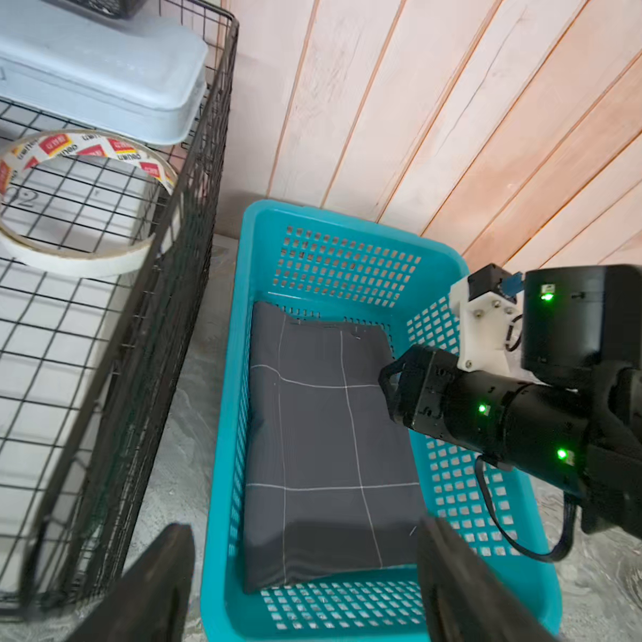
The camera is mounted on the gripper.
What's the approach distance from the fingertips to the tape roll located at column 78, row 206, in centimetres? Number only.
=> 12.3
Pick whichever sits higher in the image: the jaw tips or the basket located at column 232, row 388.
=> The basket located at column 232, row 388.
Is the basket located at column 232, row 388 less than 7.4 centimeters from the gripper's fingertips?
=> No.
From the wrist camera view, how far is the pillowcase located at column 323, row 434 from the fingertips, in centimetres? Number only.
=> 24.8
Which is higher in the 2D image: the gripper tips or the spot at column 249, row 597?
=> The gripper tips.
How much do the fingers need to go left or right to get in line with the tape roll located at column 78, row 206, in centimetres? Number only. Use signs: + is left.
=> 11.4
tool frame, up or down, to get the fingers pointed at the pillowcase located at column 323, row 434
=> down
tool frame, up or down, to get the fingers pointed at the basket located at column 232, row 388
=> down
